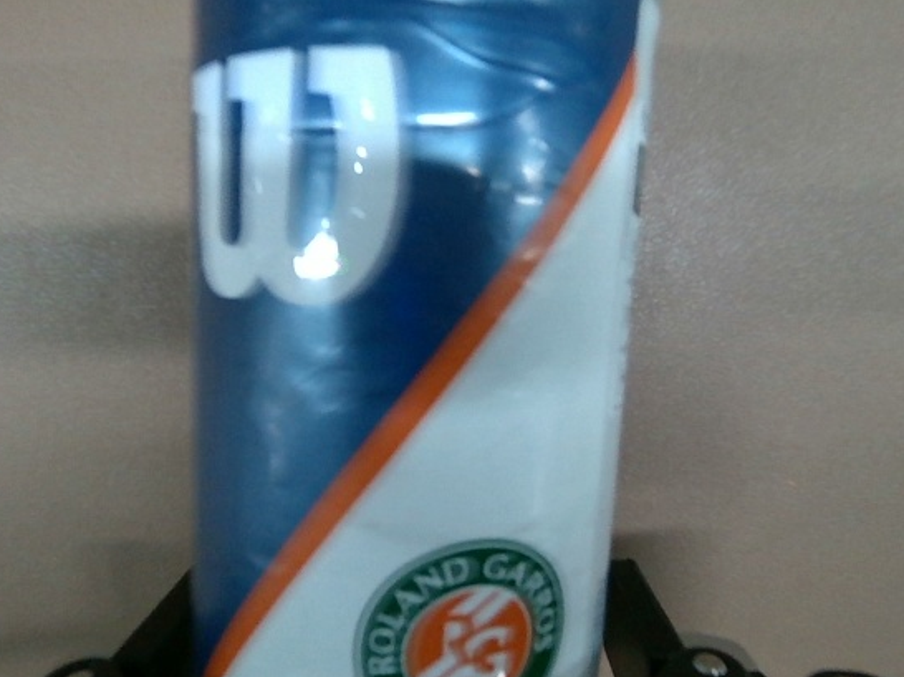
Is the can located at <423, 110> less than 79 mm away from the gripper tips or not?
no

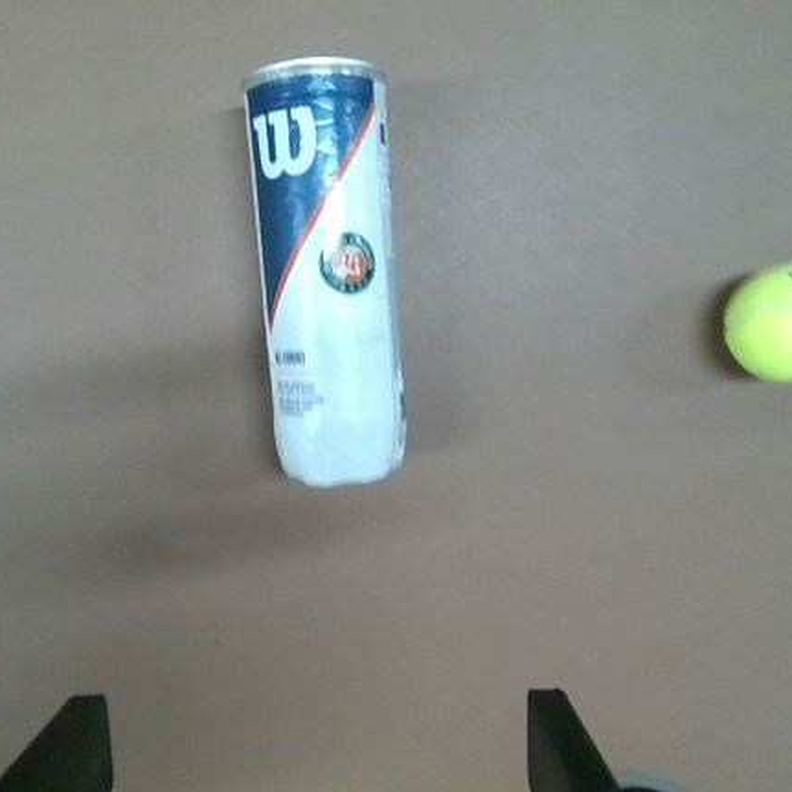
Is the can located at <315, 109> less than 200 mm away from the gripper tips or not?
no

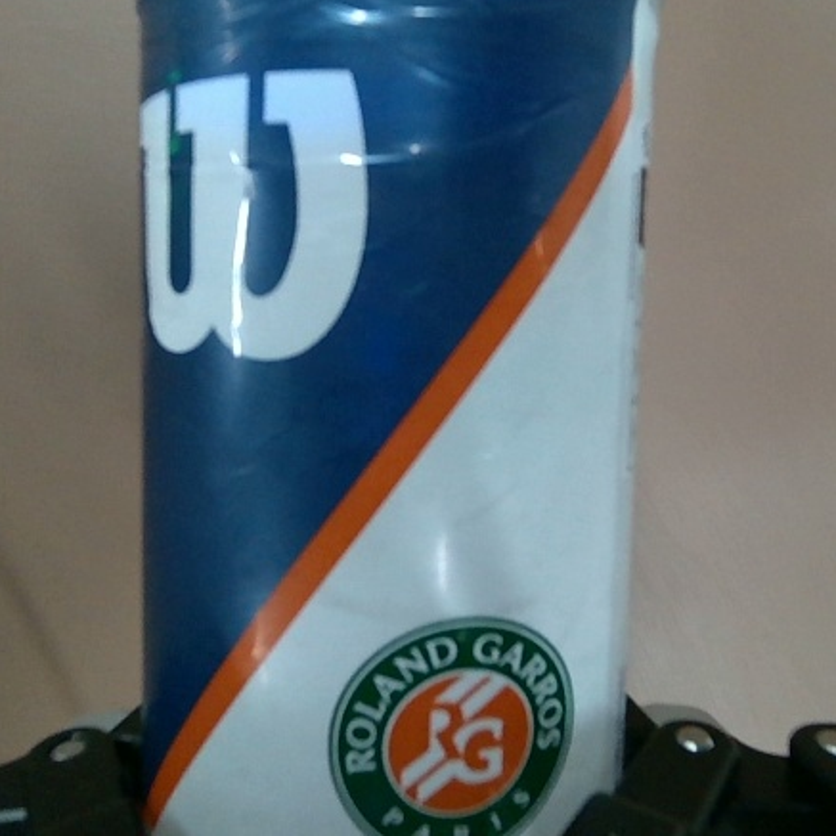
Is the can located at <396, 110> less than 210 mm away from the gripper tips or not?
yes

